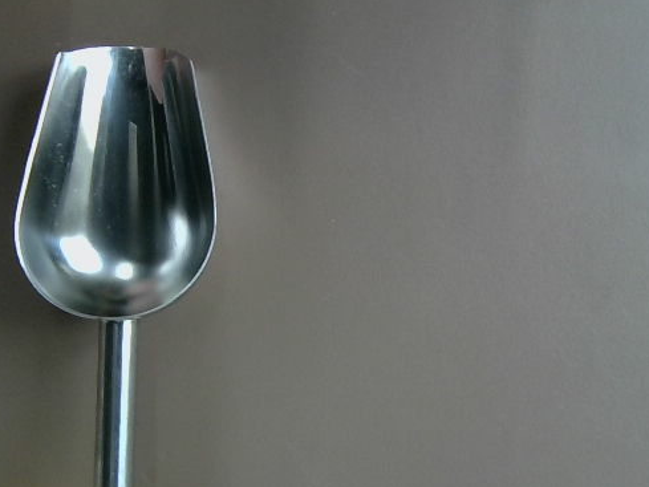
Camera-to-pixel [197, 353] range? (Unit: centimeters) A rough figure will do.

35

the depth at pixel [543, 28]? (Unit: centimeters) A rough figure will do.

35

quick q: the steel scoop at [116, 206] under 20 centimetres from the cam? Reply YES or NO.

NO

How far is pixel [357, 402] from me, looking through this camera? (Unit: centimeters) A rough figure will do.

36

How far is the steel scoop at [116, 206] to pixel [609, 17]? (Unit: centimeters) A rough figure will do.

30

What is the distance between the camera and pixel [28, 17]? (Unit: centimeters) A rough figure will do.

35

